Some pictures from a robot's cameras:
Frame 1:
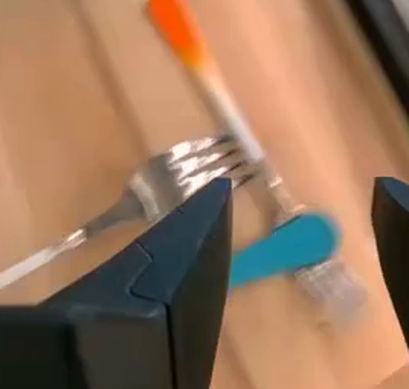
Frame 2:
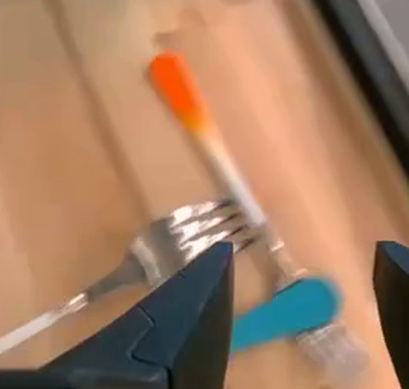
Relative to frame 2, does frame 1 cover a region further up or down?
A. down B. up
A. down
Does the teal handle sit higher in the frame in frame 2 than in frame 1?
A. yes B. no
B. no
